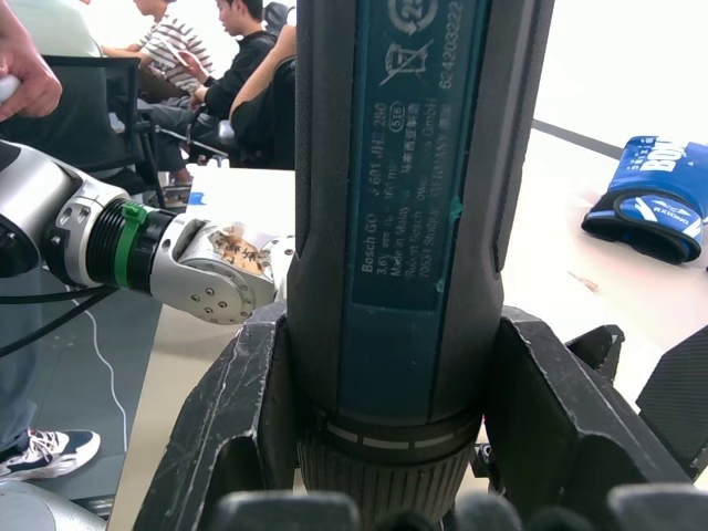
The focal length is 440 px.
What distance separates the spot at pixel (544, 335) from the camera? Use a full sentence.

Relative to the camera, the spot at pixel (544, 335) sits at a depth of 2.7 in.

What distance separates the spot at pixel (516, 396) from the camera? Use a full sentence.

Relative to the camera, the spot at pixel (516, 396) sits at a depth of 2.7 in.

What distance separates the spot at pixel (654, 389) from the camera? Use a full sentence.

Relative to the camera, the spot at pixel (654, 389) sits at a depth of 6.2 in.

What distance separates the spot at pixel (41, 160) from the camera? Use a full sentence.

Relative to the camera, the spot at pixel (41, 160) sits at a depth of 10.4 in.

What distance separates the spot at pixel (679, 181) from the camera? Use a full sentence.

Relative to the camera, the spot at pixel (679, 181) sits at a depth of 22.7 in.

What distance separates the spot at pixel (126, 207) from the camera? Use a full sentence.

Relative to the camera, the spot at pixel (126, 207) sits at a depth of 10.3 in.

